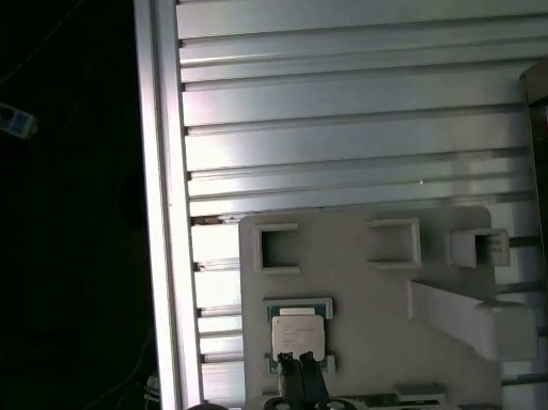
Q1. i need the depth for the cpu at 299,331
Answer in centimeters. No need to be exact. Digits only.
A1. 34

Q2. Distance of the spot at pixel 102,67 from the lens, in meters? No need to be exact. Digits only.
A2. 1.19

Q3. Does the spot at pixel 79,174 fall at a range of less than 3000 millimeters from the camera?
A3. Yes.

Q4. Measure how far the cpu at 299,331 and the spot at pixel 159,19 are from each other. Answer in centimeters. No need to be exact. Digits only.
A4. 30

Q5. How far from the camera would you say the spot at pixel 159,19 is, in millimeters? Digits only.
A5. 381

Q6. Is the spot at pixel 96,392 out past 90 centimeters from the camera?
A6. Yes.

